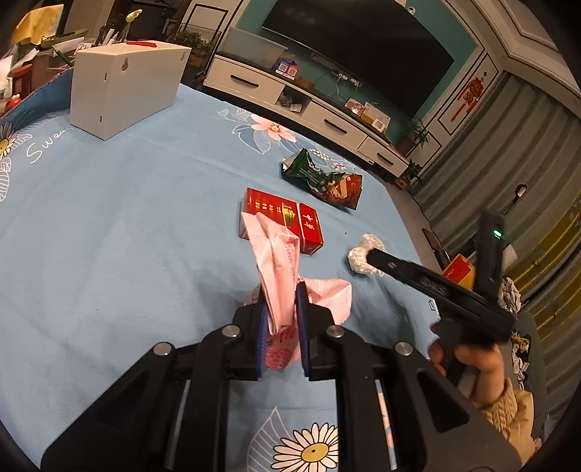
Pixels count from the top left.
the spot at <428, 68> z-depth (meters): 1.34
viewer distance to the spot at <320, 321> (meters): 0.08
viewer distance to the spot at <368, 144> (meters): 1.80
the spot at <407, 109> depth estimate (meters): 1.71
est. distance the spot at <320, 321> to the spot at <428, 68> (meters): 2.49
closer: the spot at <324, 334> or the spot at <401, 152>: spot at <324, 334>
the spot at <386, 104> distance from lens (meters): 1.75
